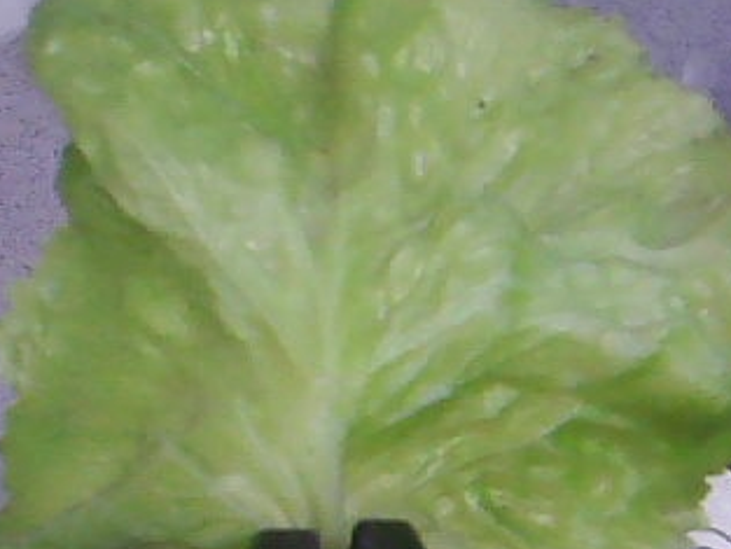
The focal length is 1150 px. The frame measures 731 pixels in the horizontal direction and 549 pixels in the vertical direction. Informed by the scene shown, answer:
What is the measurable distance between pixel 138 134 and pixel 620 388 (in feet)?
0.207

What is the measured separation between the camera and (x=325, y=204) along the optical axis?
0.455 ft

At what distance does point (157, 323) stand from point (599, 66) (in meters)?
0.069

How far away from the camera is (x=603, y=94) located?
0.512 ft

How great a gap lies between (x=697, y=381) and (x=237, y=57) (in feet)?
0.230

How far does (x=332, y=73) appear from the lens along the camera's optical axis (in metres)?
0.150

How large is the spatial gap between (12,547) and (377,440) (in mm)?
43

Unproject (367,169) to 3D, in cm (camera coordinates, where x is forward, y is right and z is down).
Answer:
(14.1, 0.0, -1.3)

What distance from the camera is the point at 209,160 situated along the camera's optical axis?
0.137 metres

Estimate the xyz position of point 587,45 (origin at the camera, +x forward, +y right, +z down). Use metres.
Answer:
(0.159, 0.030, -0.031)

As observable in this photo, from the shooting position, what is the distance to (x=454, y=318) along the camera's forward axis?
0.133 meters

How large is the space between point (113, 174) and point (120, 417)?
0.028 meters

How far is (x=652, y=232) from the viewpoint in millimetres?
146

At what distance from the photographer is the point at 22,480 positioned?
0.134 meters

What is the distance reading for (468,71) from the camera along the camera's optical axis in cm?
15.1

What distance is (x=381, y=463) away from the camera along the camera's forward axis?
0.129m

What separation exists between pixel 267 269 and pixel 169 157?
0.056ft

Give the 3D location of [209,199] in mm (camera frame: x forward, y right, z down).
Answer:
(135, -18, -9)
